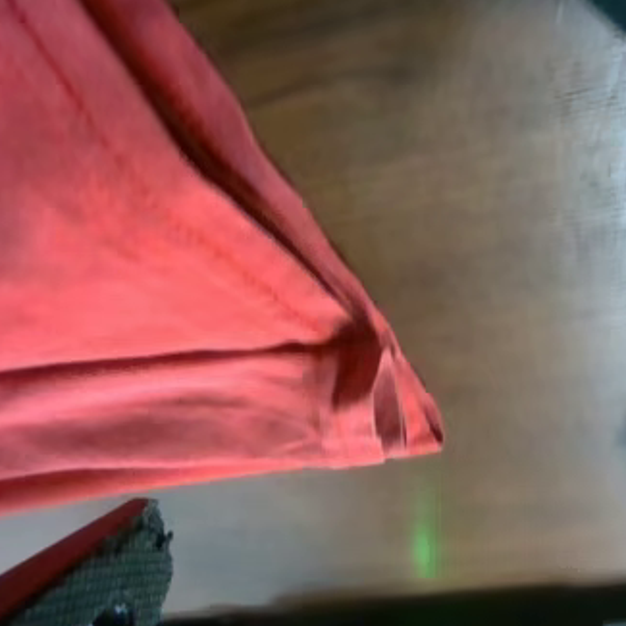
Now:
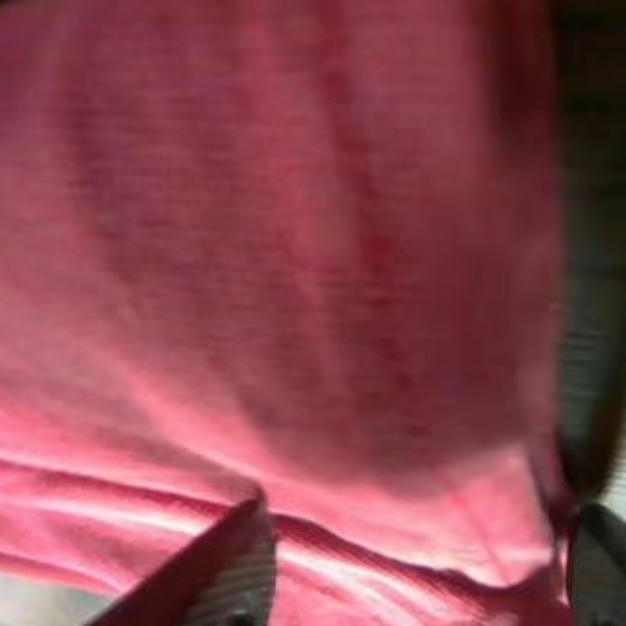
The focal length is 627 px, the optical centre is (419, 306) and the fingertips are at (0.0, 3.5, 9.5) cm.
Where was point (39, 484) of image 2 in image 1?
[5, 391]
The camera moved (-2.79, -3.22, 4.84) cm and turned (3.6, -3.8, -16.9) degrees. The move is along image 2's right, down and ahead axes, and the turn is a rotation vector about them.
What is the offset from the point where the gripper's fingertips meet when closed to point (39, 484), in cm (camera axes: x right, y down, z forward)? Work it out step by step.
Match in image 1: (5, 391)
Lens distortion: small
Corrected for the turn = (5, 391) rotated by (-3.6, 3.8, 16.9) degrees = (48, 312)
Parallax in y = 312 - 484 = -172 px
Pixels from centre = 312 - 306 = 6 px
Depth = (focal length * move down - pixels from centre * move ahead) / parallax = (627 * (-3.22) - 6 * 4.84) / (-172) = (-2018.94 - 29.04) / (-172) = -2047.98 / (-172) = 11.9 cm
Right of the camera = (x - centre x) * depth / focal length = (39 - 419) * 11.9 / 627 = -7.2 cm
Down from the camera = (y - centre y) * depth / focal length = (484 - 306) * 11.9 / 627 = 3.4 cm
From the fingertips = (right, down, depth) - fingertips = (-7.2, 3.4, 11.9) - (0.0, 3.5, 9.5) = (-7.2, -0.1, 2.4) cm
Between the fingers? no
